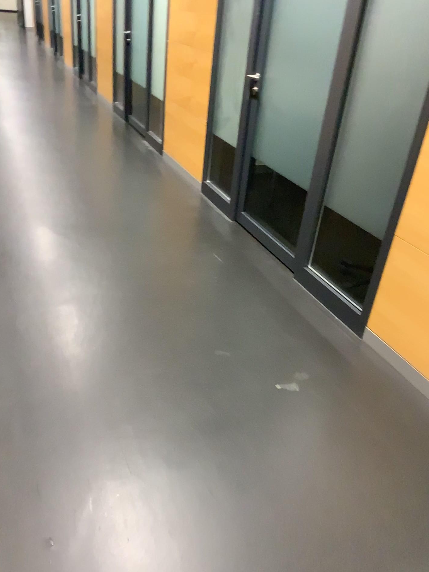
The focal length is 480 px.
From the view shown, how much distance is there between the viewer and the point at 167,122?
4.44 meters

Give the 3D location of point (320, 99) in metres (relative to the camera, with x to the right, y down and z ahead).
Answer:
(0.59, -1.05, 2.70)

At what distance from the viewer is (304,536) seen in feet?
4.96

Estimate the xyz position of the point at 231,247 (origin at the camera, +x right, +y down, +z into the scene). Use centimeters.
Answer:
(12, -26, 327)

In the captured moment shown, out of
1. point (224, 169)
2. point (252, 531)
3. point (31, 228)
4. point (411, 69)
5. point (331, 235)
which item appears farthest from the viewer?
point (224, 169)

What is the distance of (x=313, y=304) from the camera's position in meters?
2.70

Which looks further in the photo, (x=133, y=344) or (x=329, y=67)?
(x=329, y=67)

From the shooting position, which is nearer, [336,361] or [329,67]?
[336,361]

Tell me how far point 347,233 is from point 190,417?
227 centimetres

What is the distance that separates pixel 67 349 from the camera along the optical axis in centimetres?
215

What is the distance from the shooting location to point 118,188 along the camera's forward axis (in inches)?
158

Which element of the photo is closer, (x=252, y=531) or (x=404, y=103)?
(x=252, y=531)

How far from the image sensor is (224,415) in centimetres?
192

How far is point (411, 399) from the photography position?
2.11 metres

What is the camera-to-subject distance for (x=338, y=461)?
1.78 m

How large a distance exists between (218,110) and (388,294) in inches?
92.6

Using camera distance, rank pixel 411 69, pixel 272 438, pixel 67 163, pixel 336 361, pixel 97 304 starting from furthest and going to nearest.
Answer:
pixel 67 163 > pixel 97 304 > pixel 336 361 > pixel 411 69 > pixel 272 438

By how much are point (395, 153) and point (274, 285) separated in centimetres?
103

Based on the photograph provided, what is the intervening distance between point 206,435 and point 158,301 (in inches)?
37.3

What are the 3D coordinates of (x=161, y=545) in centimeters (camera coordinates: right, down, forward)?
(-16, 76, 143)

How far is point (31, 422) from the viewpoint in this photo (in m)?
1.78

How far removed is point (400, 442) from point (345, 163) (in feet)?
4.54

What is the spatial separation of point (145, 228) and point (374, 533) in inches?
94.4
